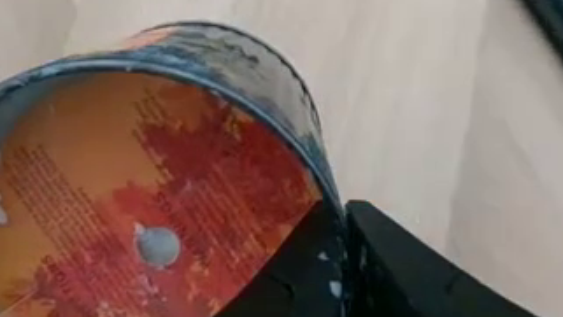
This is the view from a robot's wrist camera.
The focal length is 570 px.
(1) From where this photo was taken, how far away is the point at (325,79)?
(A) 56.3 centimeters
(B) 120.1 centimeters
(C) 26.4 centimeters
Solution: (C) 26.4 centimeters
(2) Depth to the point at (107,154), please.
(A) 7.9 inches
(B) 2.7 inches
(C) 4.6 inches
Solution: (C) 4.6 inches
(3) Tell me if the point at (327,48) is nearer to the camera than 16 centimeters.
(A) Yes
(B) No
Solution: (B) No
